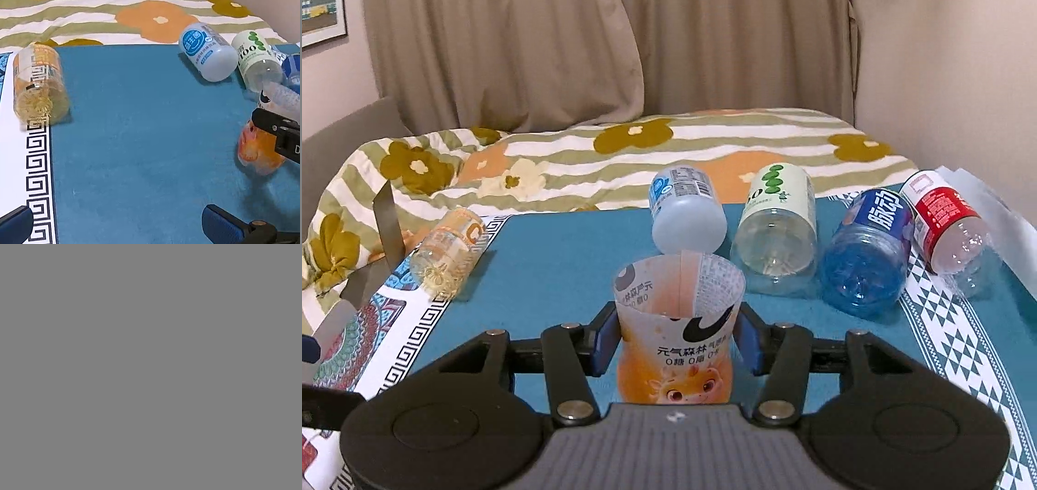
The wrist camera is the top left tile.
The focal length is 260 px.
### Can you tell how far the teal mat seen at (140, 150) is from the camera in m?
Somewhere near 0.276 m.

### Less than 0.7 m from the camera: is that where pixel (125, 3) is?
No

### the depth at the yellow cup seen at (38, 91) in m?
0.243 m from the camera.

